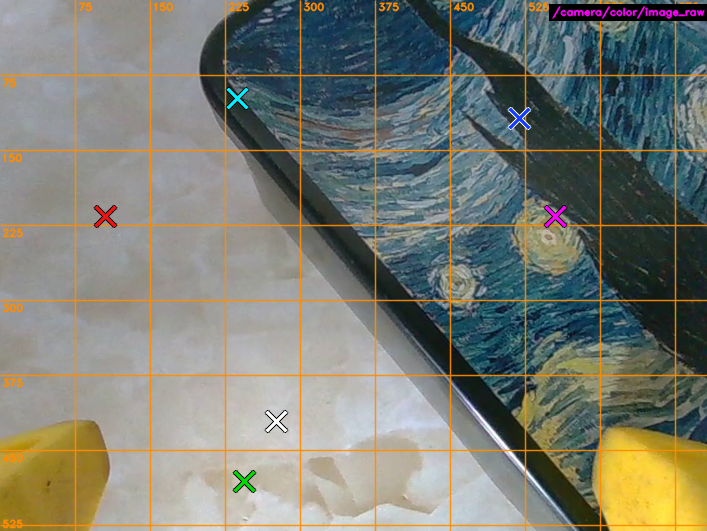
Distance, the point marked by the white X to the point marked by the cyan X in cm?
11.4 cm
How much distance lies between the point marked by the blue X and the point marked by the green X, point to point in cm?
14.4 cm
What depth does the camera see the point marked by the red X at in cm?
18.0 cm
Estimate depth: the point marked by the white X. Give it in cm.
17.3 cm
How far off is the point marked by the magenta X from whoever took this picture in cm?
11.2 cm
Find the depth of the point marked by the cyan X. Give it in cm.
10.3 cm
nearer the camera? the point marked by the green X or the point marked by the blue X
The point marked by the blue X
